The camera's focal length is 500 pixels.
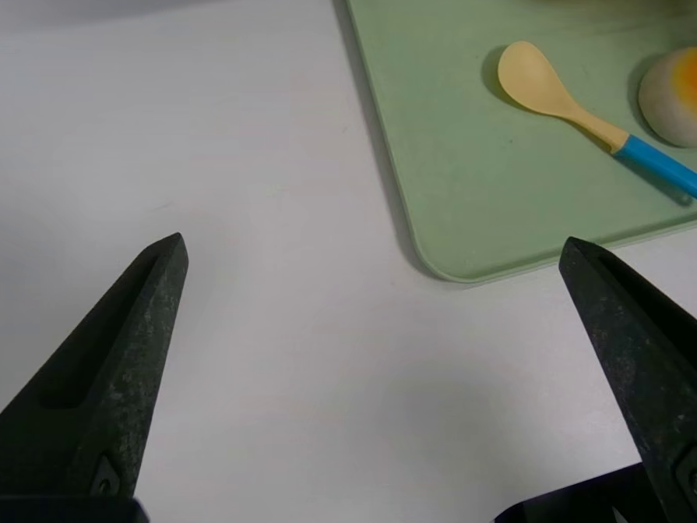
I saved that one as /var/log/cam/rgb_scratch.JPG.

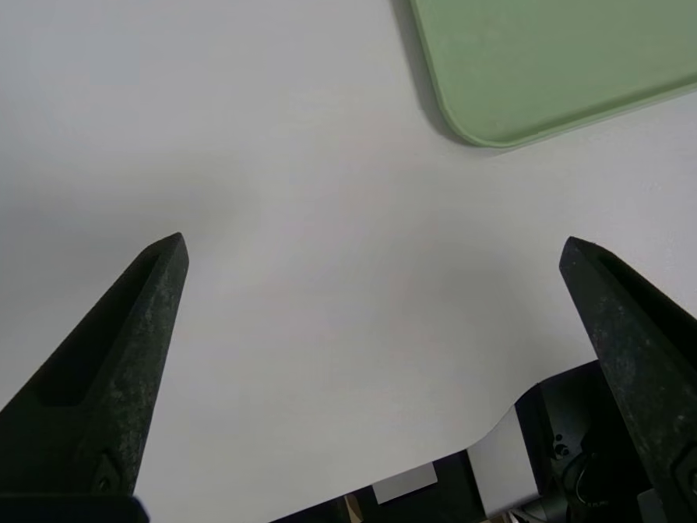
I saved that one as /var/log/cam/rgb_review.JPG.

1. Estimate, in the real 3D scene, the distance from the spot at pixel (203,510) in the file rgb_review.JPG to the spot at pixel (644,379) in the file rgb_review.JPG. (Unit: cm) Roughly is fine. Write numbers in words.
twenty-six centimetres
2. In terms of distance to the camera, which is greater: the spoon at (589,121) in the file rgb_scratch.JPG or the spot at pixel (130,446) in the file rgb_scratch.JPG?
the spoon at (589,121) in the file rgb_scratch.JPG
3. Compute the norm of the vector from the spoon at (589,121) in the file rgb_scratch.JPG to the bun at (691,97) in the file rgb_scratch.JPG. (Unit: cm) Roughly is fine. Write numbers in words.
six centimetres
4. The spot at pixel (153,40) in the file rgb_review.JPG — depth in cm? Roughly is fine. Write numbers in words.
twenty-six centimetres
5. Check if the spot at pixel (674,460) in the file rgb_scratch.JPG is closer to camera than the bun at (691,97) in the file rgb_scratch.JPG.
yes
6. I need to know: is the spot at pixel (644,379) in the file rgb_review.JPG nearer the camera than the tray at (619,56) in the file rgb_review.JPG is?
yes
